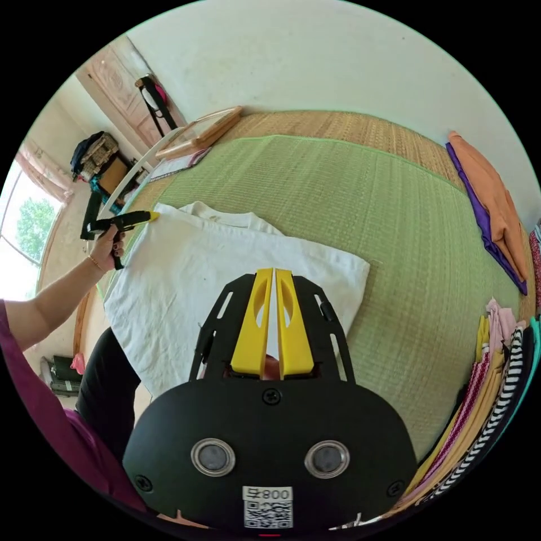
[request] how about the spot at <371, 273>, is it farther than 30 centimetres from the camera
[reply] no
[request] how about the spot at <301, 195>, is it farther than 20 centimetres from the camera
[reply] yes
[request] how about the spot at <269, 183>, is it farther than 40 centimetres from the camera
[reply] no
